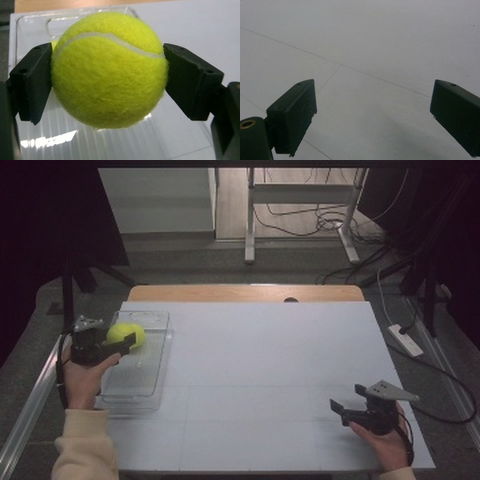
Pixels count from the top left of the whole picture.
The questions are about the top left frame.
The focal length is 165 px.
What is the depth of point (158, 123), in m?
0.214
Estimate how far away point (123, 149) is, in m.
0.193
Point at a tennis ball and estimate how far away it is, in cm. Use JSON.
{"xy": [108, 71], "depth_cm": 7.9}
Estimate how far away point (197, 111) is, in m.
0.081
